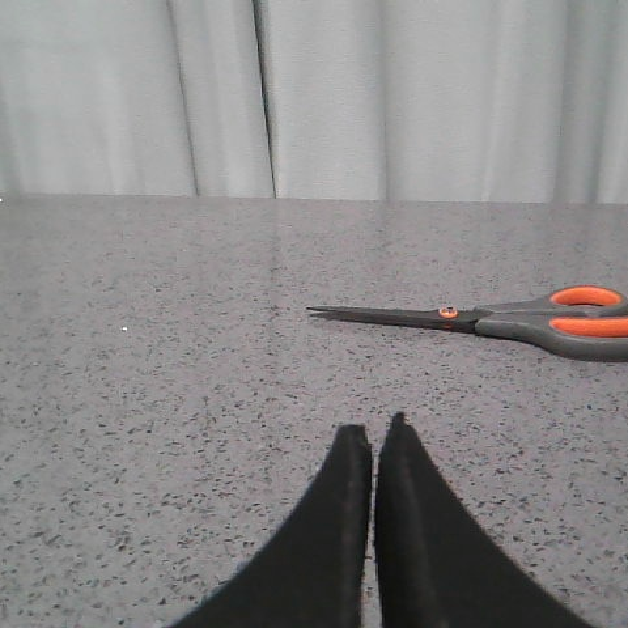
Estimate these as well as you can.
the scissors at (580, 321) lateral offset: Right 113 mm.
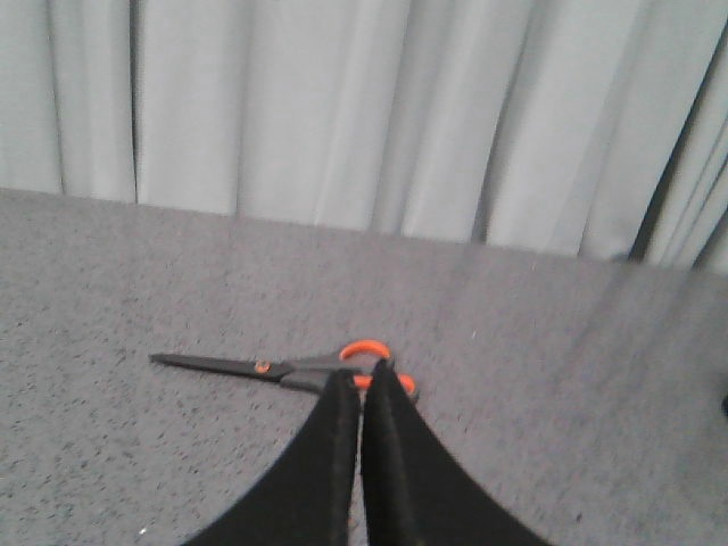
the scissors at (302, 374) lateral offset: Left 43 mm.
